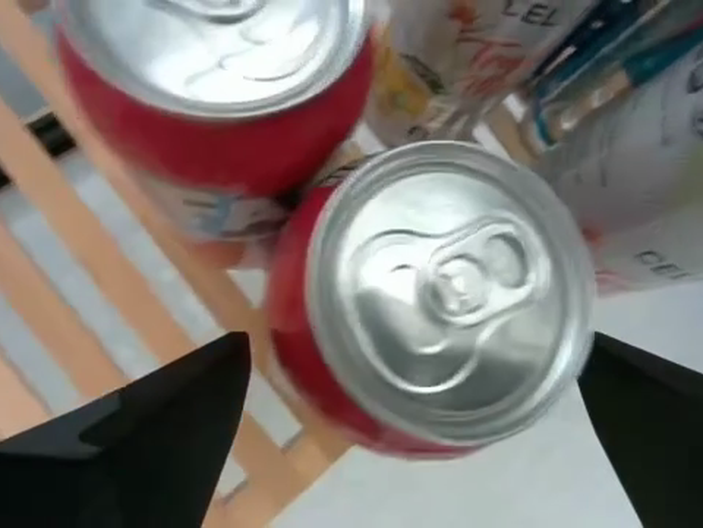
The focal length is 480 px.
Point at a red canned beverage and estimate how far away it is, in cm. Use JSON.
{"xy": [218, 82], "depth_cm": 8.5}
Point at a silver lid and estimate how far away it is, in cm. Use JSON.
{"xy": [450, 291], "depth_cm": 7.7}
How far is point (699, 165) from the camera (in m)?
0.100
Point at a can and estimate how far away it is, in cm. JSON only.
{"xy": [687, 173], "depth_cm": 10.3}
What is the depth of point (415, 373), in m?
0.076
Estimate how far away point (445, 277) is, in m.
0.078
